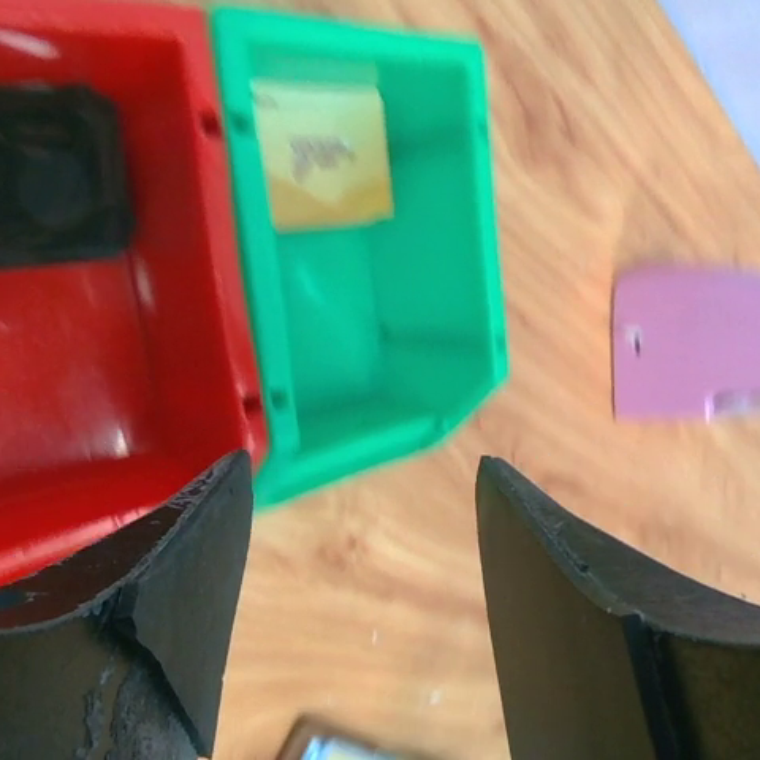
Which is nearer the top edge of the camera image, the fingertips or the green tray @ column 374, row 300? the green tray @ column 374, row 300
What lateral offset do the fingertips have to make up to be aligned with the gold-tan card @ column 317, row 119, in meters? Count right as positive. -0.021
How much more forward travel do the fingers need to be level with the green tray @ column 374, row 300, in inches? 6.8
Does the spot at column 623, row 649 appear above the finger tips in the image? no
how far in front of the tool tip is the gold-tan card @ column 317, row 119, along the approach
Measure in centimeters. 18.4
